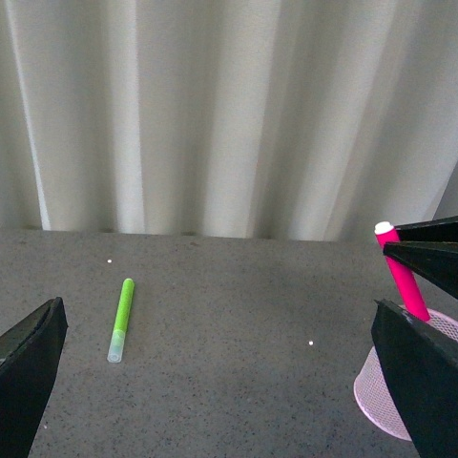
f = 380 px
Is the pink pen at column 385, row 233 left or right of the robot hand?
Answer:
right
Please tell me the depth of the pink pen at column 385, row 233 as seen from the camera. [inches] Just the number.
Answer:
9.5
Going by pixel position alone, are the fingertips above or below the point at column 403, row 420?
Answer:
above
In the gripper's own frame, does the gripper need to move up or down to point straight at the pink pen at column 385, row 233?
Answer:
down
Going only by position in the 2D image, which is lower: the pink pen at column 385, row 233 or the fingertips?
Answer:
the fingertips
